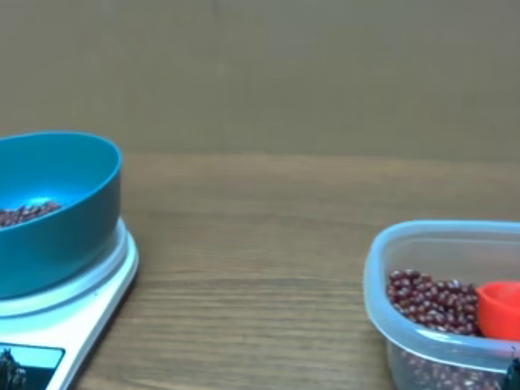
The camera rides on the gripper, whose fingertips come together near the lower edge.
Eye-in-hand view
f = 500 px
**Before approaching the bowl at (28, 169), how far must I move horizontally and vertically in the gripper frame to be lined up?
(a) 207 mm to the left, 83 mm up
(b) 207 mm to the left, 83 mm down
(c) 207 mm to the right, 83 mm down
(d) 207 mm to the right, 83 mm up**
b

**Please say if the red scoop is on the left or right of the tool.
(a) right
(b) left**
a

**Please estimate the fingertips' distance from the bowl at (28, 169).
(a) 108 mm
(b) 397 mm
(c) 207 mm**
b

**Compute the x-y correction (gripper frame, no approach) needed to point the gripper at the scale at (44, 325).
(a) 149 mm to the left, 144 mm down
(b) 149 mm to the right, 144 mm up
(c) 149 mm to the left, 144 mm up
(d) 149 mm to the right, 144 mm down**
a

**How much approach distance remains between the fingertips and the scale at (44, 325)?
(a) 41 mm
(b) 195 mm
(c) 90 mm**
b

